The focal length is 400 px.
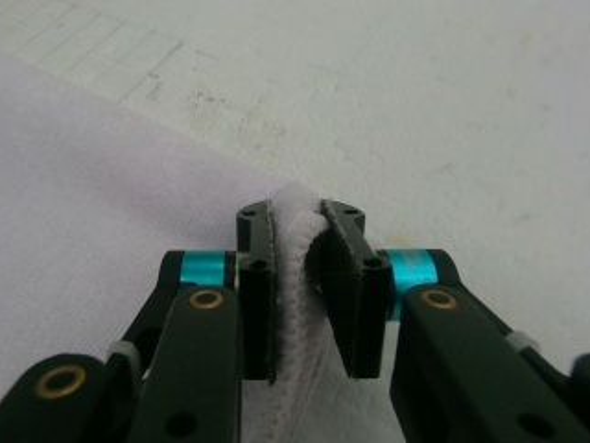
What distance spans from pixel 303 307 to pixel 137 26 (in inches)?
6.65

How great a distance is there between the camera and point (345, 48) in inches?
6.57

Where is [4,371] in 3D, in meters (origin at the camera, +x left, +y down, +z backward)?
(0.083, 0.043, -0.106)

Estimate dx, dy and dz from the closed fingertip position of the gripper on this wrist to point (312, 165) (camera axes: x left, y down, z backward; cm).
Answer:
(-0.8, -2.5, -2.5)

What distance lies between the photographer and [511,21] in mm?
169

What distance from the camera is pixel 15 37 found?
0.627ft

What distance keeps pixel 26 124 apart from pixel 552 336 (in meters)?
0.20

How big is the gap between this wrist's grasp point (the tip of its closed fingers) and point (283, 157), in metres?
0.04

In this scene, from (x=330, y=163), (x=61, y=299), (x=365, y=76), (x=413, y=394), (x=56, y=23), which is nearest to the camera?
(x=413, y=394)

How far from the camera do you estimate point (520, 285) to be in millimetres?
113

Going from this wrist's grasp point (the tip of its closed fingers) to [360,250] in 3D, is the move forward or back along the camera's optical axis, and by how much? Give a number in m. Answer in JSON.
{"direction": "back", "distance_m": 0.034}

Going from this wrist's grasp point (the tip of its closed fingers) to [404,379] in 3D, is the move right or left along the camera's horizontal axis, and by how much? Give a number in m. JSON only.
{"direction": "right", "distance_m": 0.021}

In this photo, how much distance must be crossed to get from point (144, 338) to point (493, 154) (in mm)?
121

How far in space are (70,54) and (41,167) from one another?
6.9 centimetres

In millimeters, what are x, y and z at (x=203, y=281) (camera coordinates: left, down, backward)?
(18, 12, -79)

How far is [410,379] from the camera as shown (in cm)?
6.8

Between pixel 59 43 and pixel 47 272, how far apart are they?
5.00 inches

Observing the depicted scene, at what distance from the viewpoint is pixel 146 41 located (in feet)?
0.59

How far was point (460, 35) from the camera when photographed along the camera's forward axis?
6.55 inches

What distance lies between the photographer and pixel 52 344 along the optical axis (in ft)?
0.36

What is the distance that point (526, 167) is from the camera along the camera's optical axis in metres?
0.13

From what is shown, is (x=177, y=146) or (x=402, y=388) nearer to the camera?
(x=402, y=388)

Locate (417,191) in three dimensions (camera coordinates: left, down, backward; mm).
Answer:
(-38, -10, -130)

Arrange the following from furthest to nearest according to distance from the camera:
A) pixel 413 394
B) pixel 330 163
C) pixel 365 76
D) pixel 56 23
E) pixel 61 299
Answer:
pixel 56 23, pixel 365 76, pixel 330 163, pixel 61 299, pixel 413 394

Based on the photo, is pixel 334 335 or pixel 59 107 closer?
pixel 334 335

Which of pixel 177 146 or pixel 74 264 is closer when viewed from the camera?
pixel 74 264

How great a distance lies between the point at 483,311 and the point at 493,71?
0.379 feet
